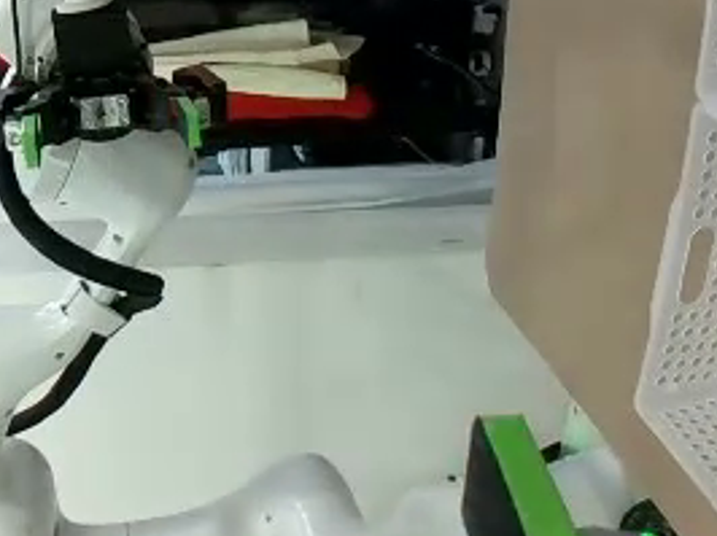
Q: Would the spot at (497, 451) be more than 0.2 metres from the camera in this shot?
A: no
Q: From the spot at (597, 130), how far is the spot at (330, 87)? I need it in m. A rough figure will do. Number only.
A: 1.2
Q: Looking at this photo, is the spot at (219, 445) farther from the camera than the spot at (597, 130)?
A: yes
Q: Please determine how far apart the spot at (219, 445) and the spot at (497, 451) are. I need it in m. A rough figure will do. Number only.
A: 1.9
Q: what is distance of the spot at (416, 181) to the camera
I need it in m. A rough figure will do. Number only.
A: 2.4
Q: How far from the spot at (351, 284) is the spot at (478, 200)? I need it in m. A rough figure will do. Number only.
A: 0.5
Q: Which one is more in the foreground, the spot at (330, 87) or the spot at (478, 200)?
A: spot at (330, 87)
